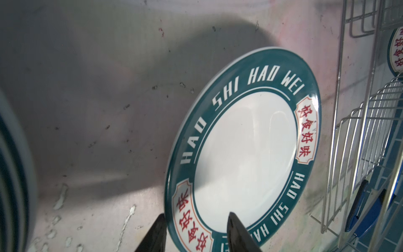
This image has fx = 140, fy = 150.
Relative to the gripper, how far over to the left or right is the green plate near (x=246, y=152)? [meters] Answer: Right: 0.050 meters
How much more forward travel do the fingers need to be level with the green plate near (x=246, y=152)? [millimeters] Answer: 55 millimeters
